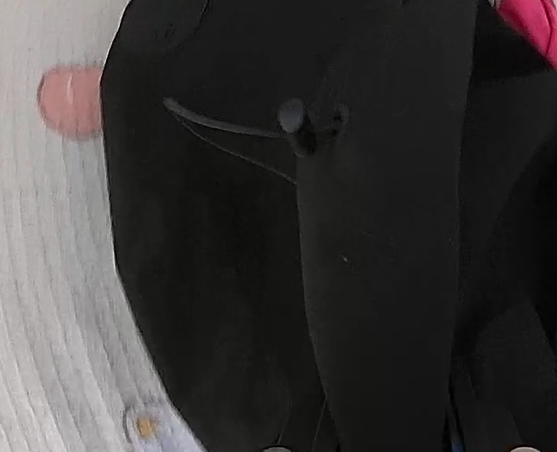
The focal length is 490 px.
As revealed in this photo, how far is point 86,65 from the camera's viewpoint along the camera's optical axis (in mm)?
284

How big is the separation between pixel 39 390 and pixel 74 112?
15.7cm

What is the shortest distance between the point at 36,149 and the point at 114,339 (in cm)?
11.6

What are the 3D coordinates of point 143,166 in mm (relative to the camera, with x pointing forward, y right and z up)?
(223, -65, 27)

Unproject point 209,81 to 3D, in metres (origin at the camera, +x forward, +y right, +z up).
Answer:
(0.218, -0.034, 0.065)

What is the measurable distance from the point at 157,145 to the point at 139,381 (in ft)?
0.397

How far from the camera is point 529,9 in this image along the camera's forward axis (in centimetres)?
39.6

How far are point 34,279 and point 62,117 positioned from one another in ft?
0.314

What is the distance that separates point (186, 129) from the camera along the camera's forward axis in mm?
217

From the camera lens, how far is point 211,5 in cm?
22.7

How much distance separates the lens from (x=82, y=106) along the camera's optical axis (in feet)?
0.907

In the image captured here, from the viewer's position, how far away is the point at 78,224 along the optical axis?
0.843ft

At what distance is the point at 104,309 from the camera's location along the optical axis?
0.817 feet

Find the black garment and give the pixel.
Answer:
(371,139)

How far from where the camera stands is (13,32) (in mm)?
269
